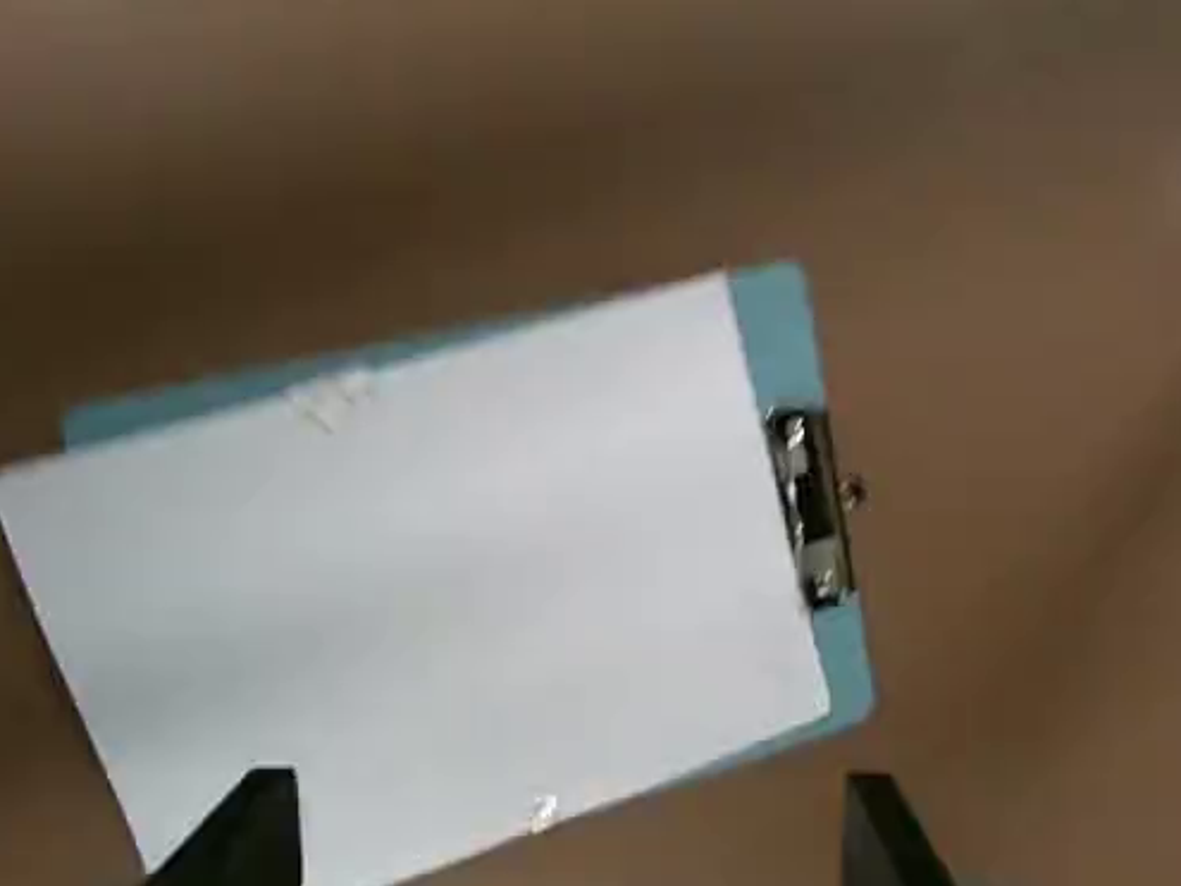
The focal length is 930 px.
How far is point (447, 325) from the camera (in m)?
0.38
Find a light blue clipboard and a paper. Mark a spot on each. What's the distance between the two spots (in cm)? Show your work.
Light blue clipboard: at (774, 306), depth: about 41.5 cm
Paper: at (497, 603), depth: about 39.9 cm
Gap in the image plane: about 17.8 cm
Depth gap = 41.5 - 39.9 = 1.6 cm
Total distance = sqrt(gap in the image plane^2 + depth gap^2) = sqrt(17.8^2 + 1.6^2) = 17.9 cm
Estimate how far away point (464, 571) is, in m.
0.39
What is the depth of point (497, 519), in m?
0.40
